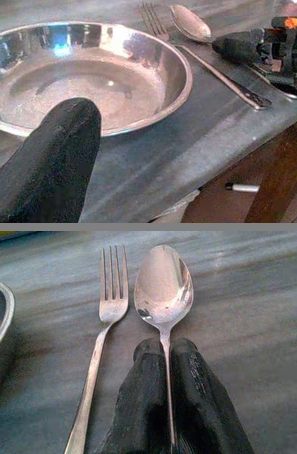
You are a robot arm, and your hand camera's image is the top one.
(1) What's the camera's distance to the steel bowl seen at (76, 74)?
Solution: 259 millimeters
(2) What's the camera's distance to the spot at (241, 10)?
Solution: 471 millimeters
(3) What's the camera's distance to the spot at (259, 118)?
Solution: 242 millimeters
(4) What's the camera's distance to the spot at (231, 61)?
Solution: 317 millimeters
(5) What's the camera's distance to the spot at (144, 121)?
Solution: 186 millimeters
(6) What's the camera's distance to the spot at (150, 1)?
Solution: 455 millimeters
